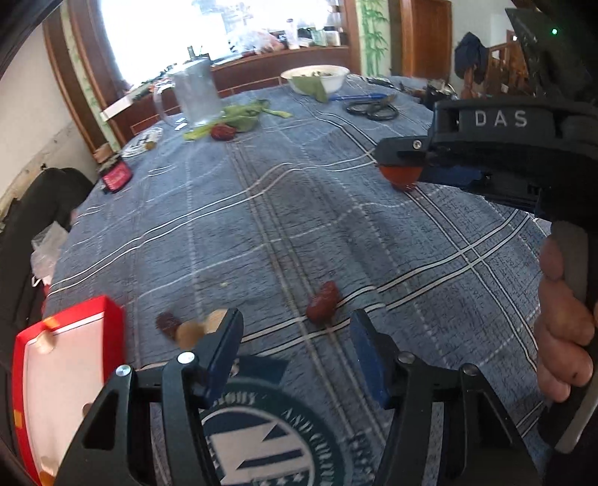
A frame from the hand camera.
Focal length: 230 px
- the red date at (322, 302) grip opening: 1.7 centimeters
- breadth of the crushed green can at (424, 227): Not found
